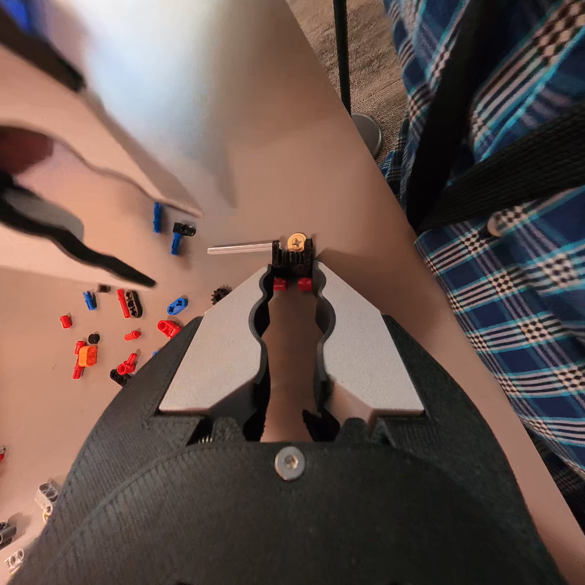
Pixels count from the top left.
camera-to-small black lego assembly at (292, 258) distance (mm) ... 150
d(the grey axle at (240, 247), the small black lego assembly at (292, 258)) (mm) ... 42
estimated 3D distance, point (70, 289) to point (194, 292) (mm) ... 124
depth of point (553, 394) (mm) ... 96
less depth (the grey axle at (240, 247) vs point (70, 289)) ... grey axle at (240, 247)
